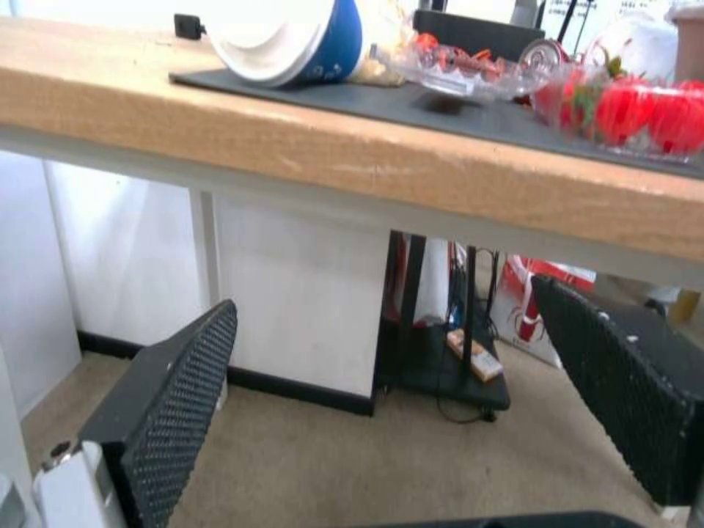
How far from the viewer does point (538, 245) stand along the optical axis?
0.174 metres

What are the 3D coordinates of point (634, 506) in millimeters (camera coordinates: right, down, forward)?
(744, 466, 944)

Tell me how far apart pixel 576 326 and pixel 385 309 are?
116.2 centimetres

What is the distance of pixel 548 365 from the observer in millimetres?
1341

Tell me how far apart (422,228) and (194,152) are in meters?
0.116

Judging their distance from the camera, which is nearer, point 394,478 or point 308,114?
point 308,114

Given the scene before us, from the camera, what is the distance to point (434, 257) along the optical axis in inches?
44.08

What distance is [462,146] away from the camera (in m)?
0.166

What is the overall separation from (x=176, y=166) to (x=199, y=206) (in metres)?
0.650

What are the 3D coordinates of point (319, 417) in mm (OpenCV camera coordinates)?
(-98, 313, 1018)

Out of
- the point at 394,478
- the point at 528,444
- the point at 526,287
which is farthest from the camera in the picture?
the point at 526,287

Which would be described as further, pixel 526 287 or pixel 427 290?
pixel 526 287

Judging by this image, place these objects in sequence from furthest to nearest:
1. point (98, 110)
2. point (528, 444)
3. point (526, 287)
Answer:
point (526, 287) > point (528, 444) > point (98, 110)

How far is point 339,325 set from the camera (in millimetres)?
964

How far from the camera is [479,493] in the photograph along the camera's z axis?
90.9 centimetres

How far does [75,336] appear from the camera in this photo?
103.5 centimetres

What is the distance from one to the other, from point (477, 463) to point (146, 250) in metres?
0.998

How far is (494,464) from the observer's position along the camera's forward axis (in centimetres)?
98.4

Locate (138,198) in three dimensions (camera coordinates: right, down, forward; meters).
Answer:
(-0.552, -0.141, 0.907)

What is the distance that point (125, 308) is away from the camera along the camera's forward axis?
1.023m

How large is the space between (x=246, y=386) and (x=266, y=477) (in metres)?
0.251

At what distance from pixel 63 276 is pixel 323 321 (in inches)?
28.72

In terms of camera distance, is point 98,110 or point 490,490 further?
point 490,490
